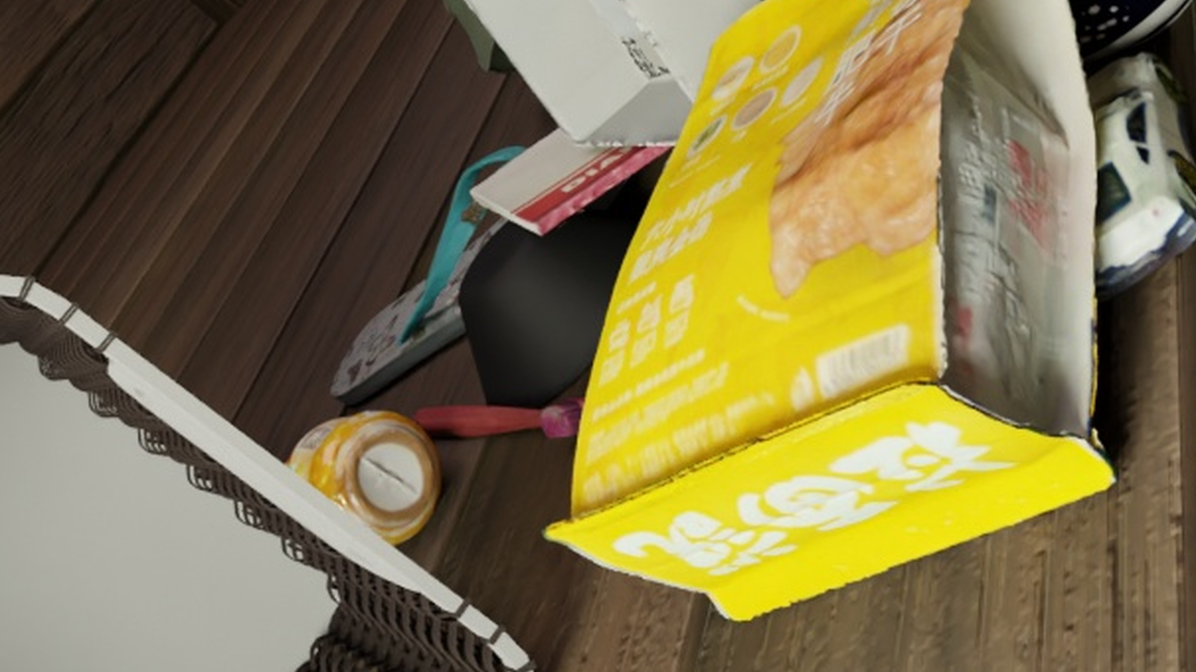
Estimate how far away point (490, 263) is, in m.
0.98
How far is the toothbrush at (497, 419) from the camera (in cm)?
84.0
